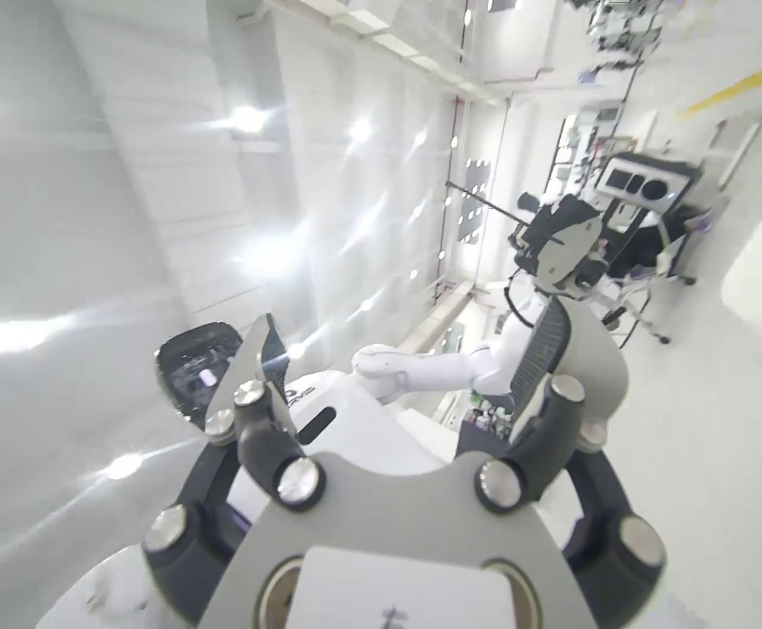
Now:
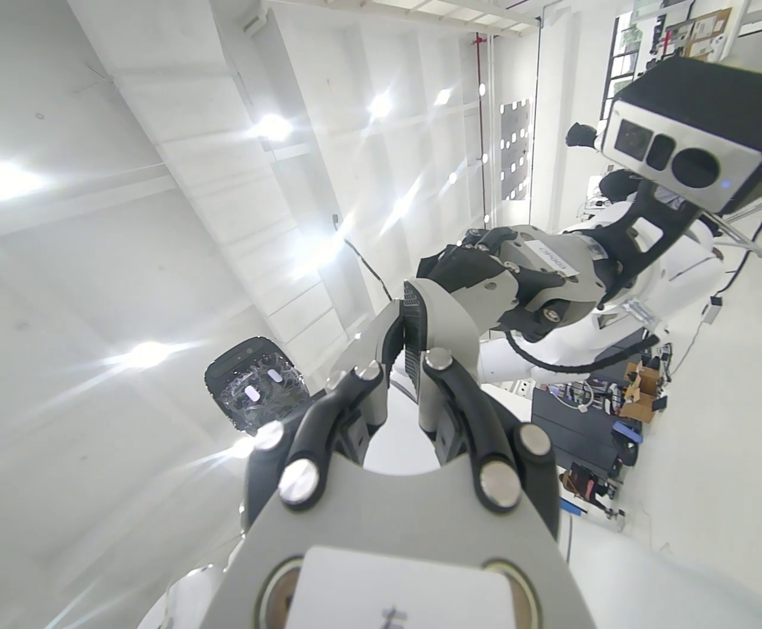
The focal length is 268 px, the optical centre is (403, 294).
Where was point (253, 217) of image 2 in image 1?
[203, 201]
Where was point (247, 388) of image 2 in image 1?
[203, 372]
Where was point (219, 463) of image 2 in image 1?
[89, 482]
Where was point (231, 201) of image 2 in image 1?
[180, 179]
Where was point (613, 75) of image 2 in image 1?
[557, 161]
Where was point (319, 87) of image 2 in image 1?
[305, 95]
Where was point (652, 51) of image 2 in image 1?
[587, 151]
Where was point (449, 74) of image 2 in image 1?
[427, 120]
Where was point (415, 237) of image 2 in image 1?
[377, 259]
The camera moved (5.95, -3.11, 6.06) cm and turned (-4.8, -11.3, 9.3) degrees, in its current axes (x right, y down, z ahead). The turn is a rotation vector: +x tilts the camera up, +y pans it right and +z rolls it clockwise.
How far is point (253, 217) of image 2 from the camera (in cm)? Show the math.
Same point in image 1: (203, 201)
Lens distortion: small
With the camera's turn undone = (203, 201) rotated by (4.8, 11.3, -9.3) degrees = (259, 215)
Shift in x = 259 − 253 = 6 px, too small to triangulate
Estimated depth ≈ 397.4 cm
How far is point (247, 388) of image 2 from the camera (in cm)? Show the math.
Same point in image 1: (203, 372)
Lens distortion: small
With the camera's turn undone = (203, 372) rotated by (4.8, 11.3, -9.3) degrees = (290, 364)
Shift in x = 290 − 247 = 43 px
Pixels from centre = 290 − 403 = -113 px
Depth = (focal length × move right − pixels from centre × move ahead) ÷ shift = (268 × 5.95 − (-113) × 6.06) ÷ 43 = (1594.6 − (-684.78)) ÷ 43 = 2279.38 ÷ 43 = 53.0 cm
